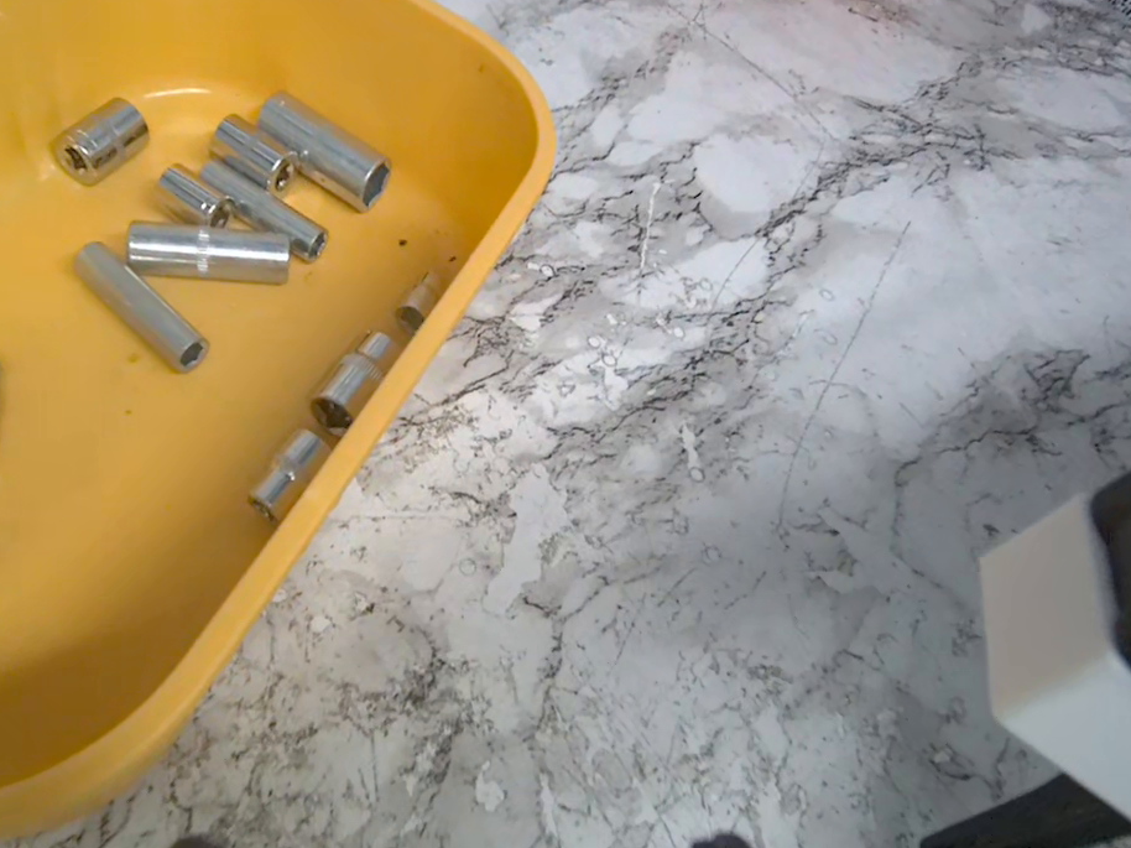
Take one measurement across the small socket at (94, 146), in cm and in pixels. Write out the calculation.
Physical span ≈ 2.8 cm
Edge pixels: (65, 169), (139, 113)
Apparent span = sqrt((139 - 65)^2 + (169 - 113)^2) = 93 px
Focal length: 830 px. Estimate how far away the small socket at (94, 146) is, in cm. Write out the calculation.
Distance = focal length * physical span / apparent span = 830 * 2.8 / 93 = 25.0 cm
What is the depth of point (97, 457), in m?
0.215
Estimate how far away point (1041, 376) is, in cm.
31.9
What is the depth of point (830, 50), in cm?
40.8
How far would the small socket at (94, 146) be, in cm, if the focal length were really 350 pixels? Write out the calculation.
Distance = focal length * physical span / apparent span = 350 * 2.8 / 93 = 10.5 cm
